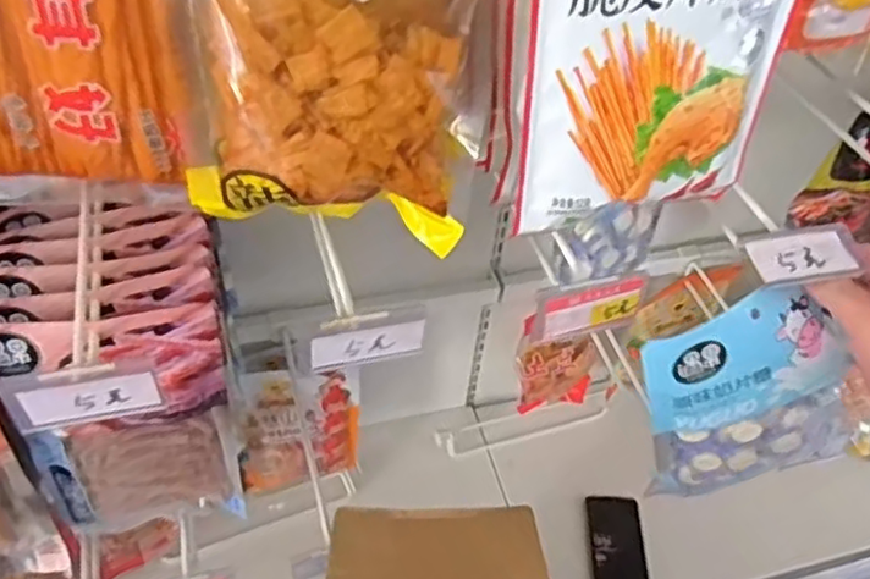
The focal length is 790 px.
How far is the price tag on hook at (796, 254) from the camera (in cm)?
52.6
